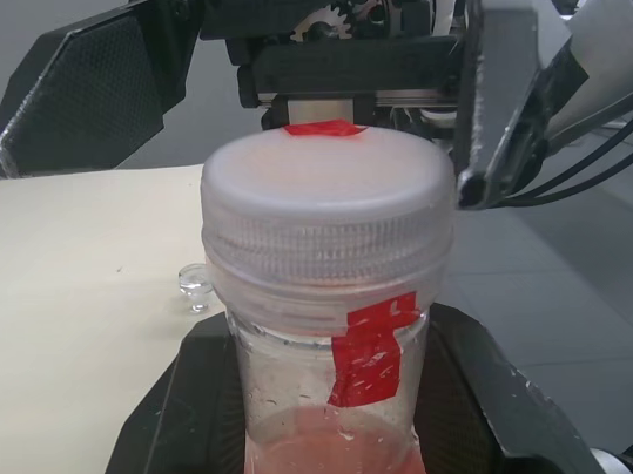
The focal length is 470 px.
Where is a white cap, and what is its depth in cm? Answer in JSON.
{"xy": [324, 227], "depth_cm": 5.5}
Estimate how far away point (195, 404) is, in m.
0.063
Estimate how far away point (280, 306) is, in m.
0.061
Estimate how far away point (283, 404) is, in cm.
7.2
